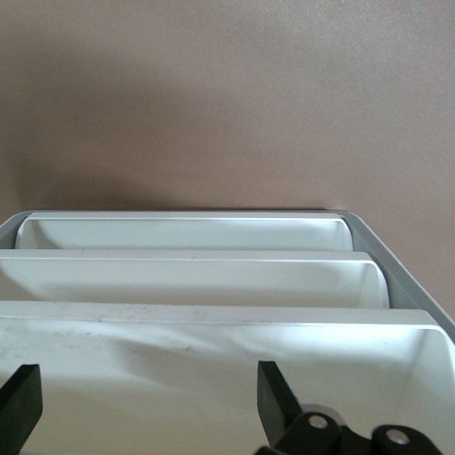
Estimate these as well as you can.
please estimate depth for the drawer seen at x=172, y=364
17.5 cm.
